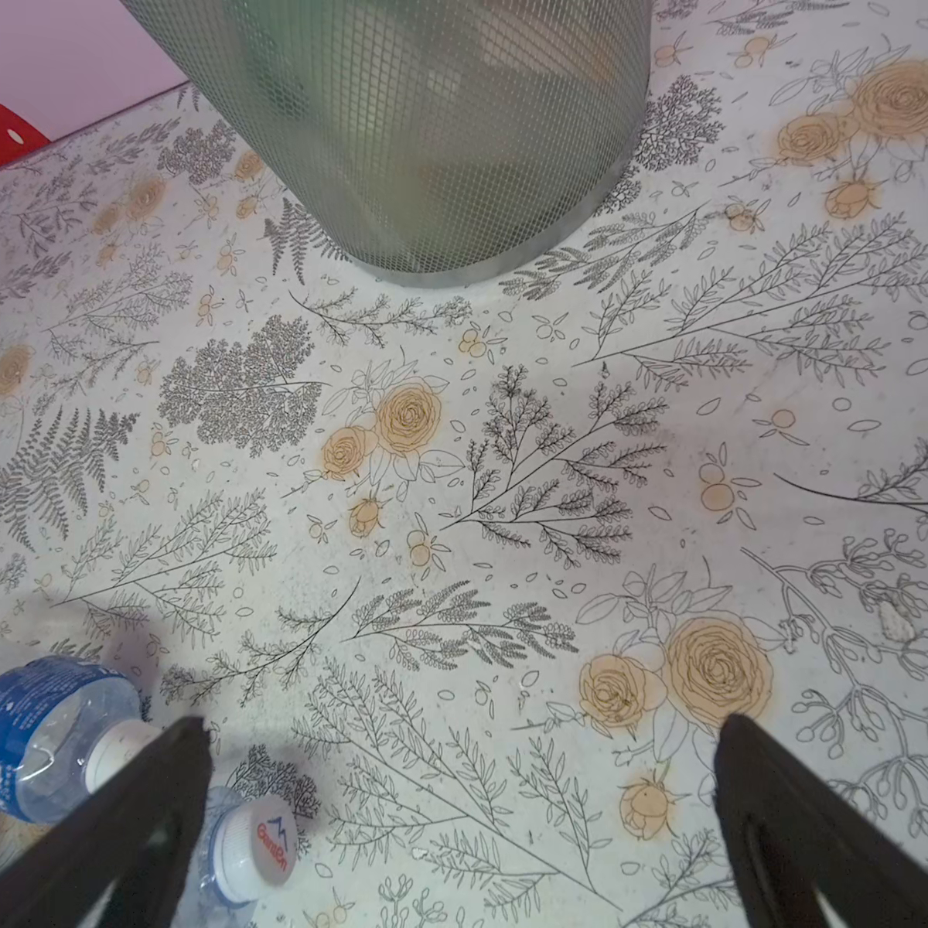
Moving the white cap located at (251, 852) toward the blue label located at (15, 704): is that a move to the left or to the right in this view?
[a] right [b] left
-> [b] left
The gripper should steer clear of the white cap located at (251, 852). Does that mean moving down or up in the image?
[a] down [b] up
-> [b] up
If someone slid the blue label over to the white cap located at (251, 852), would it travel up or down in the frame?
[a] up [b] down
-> [b] down
